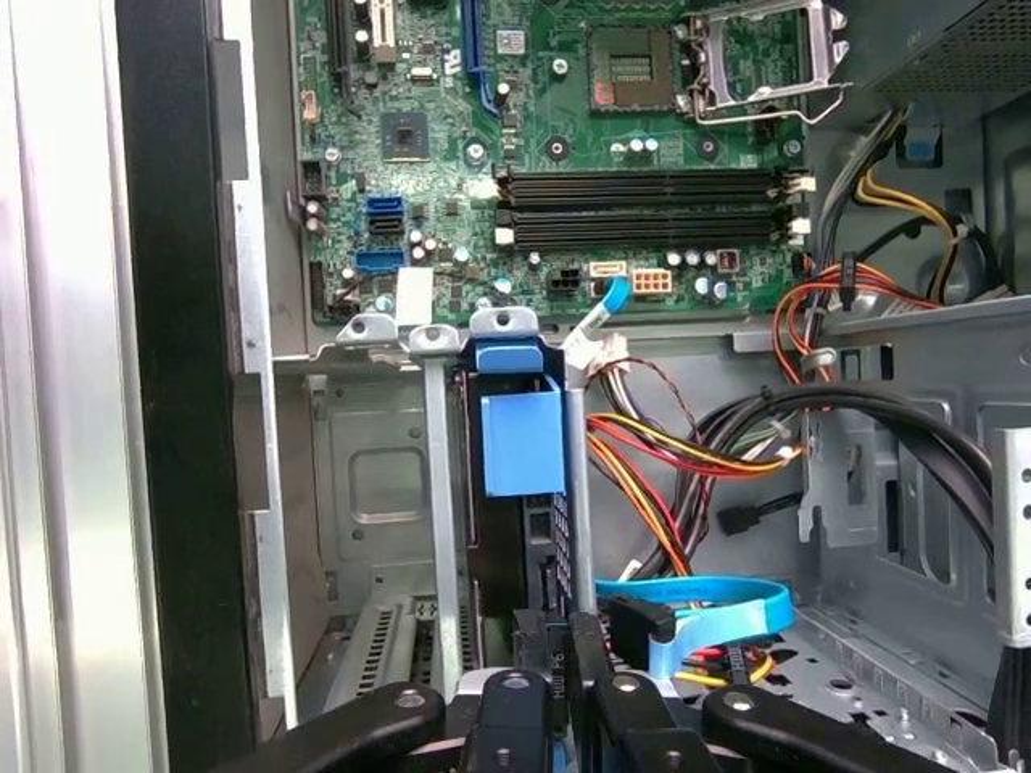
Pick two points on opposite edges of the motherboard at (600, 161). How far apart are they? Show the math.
Physical size ~ 24.2 cm
Edge pixels: (300, 161), (801, 161)
Apparent size = 801 - 300 = 501 px
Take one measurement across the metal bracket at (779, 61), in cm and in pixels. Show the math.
Physical size ~ 6.7 cm
Edge pixels: (693, 63), (842, 61)
Apparent size = sqrt((842 - 693)**2 + (63 - 61)**2) = 149 px
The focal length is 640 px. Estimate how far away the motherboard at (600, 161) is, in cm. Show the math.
Distance = focal length * physical size / apparent size = 640 * 24.2 / 501 = 30.9 cm
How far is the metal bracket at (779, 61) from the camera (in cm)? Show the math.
Distance = focal length * physical size / apparent size = 640 * 6.7 / 149 = 28.8 cm
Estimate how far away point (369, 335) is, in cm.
15.8
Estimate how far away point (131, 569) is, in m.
0.307
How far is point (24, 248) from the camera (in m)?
0.298
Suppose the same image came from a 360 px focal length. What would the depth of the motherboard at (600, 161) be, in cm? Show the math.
Distance = focal length * physical size / apparent size = 360 * 24.2 / 501 = 17.4 cm
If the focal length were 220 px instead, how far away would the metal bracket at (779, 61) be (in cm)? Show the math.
Distance = focal length * physical size / apparent size = 220 * 6.7 / 149 = 9.9 cm
